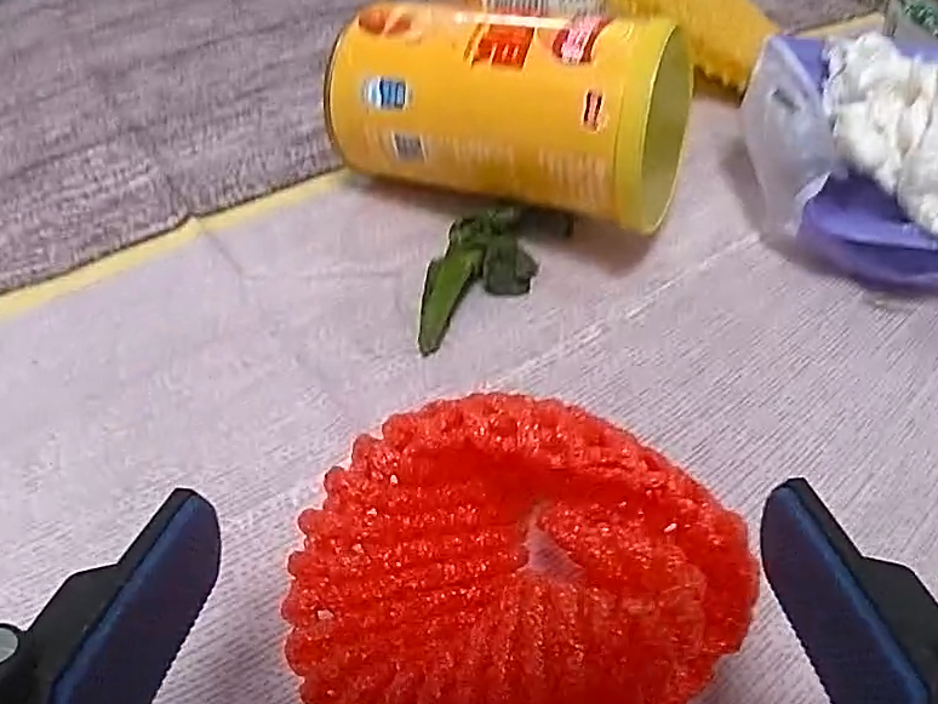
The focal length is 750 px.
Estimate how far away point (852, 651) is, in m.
0.078
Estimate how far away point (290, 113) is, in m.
0.317
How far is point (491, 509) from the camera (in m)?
0.128
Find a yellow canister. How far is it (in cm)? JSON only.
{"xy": [552, 110], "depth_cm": 21.0}
